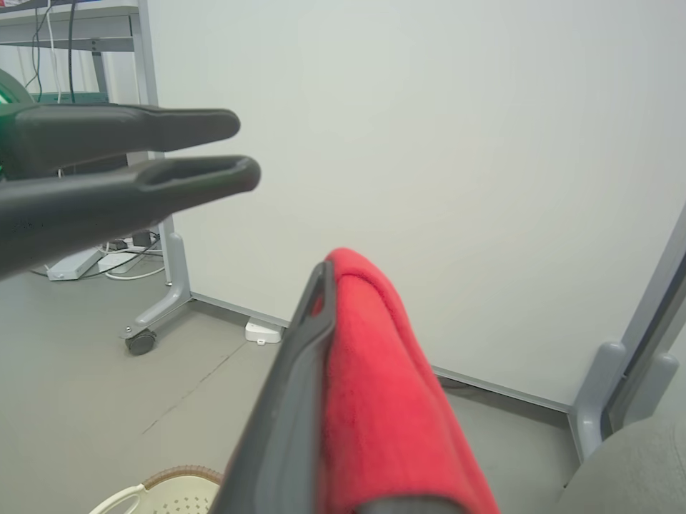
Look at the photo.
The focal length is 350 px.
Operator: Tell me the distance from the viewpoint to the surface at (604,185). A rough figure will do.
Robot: 510 mm
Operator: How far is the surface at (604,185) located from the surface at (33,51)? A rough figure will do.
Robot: 1597 mm
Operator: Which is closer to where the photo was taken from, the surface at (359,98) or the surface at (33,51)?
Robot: the surface at (359,98)
